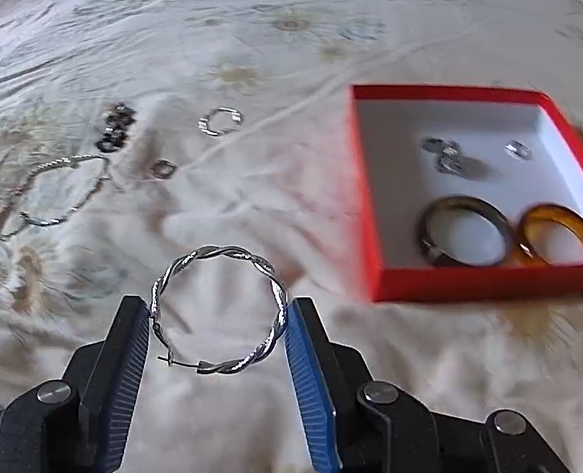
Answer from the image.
point (476, 107) camera depth - 38.6 cm.
point (480, 154) depth estimate - 36.8 cm.
further back: point (414, 69) or point (157, 9) - Point (157, 9).
nearest to cam (point (430, 384)|point (421, 233)) - Point (430, 384).
point (517, 170) depth value - 35.5 cm.
distance point (414, 69) to point (517, 170) - 17.6 cm.
point (480, 154) to point (430, 384) straight line - 22.0 cm.
